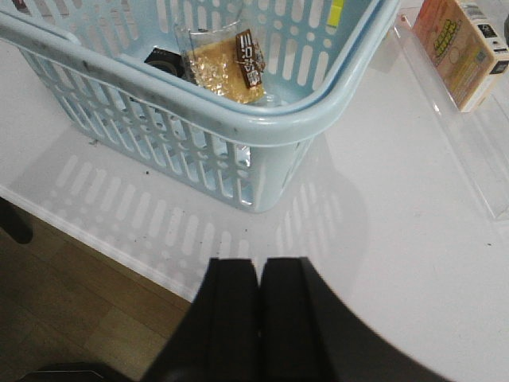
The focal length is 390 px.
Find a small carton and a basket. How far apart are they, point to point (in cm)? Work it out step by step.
Small carton: at (465, 49), depth ≈ 44.4 cm
Basket: at (218, 151), depth ≈ 31.4 cm
Offset across the image ≈ 29.5 cm
Depth offset = 44.4 - 31.4 = 13.0 cm
Straight-line distance = √(offset across the image² + depth offset²) = √(29.5² + 13.0²) = 32.2 cm
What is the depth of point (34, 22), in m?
0.267
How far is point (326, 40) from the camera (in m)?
0.401
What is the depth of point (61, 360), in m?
1.057
